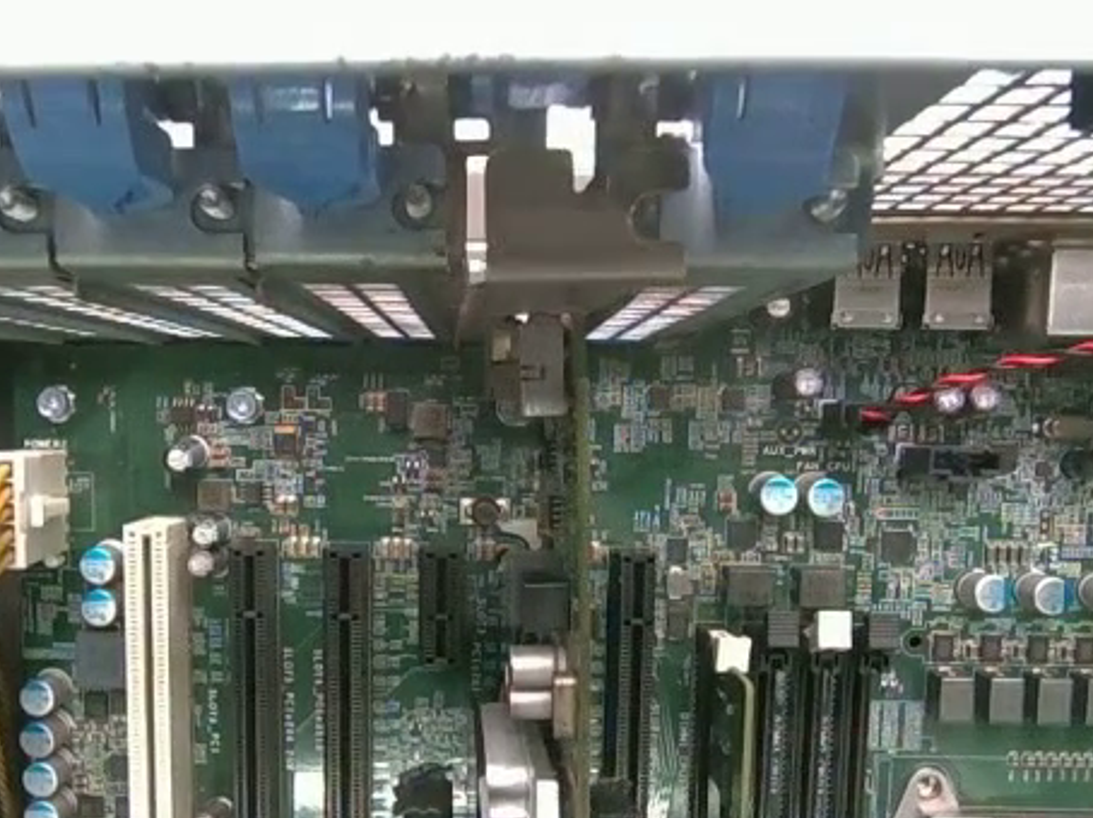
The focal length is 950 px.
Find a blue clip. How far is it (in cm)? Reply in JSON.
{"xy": [90, 140], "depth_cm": 8.3}
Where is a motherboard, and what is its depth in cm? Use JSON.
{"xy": [913, 653], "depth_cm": 20.6}
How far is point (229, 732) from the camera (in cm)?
21.1
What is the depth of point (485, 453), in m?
0.205
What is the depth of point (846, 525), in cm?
20.4
